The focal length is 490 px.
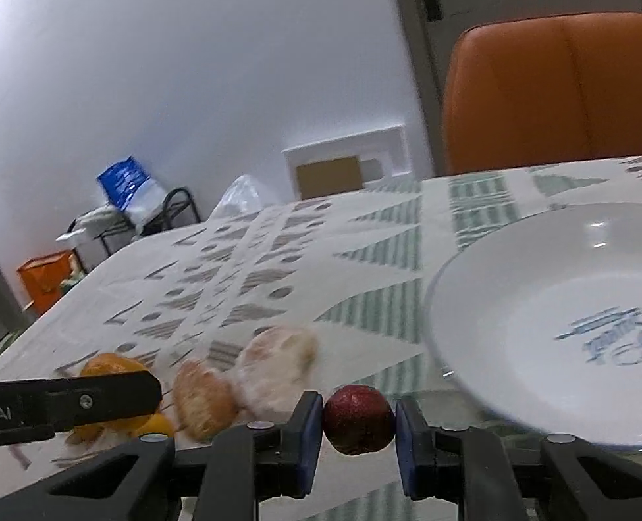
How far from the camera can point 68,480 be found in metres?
0.07

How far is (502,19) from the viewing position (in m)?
1.42

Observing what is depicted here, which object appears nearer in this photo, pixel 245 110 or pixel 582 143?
pixel 582 143

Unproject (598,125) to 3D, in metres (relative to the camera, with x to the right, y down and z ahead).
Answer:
(0.432, -0.221, 0.668)

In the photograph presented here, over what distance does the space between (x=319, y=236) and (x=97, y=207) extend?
81.49 inches

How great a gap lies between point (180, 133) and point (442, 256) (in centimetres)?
177.9

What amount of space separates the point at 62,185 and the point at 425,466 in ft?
8.30

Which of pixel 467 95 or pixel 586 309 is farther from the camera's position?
pixel 467 95

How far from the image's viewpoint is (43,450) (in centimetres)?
28.9

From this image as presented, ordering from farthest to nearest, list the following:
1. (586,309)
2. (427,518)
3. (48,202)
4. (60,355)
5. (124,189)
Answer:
1. (48,202)
2. (124,189)
3. (60,355)
4. (586,309)
5. (427,518)

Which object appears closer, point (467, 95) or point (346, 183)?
point (467, 95)

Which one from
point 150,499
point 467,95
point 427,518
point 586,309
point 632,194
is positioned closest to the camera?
point 150,499

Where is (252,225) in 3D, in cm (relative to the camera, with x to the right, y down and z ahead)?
(-7.9, -4.1, 56.3)

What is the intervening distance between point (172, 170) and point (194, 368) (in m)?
1.86

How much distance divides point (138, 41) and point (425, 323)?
1.96 meters

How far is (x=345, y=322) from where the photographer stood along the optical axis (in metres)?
0.32

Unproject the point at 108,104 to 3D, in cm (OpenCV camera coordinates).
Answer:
(-93.8, -68.5, 193.9)

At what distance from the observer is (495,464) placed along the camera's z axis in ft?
0.25

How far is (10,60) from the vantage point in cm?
194.2

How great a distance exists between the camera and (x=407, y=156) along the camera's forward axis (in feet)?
5.65

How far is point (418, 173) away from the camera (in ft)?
5.75

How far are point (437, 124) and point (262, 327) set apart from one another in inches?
58.18

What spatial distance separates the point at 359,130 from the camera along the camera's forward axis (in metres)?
1.74
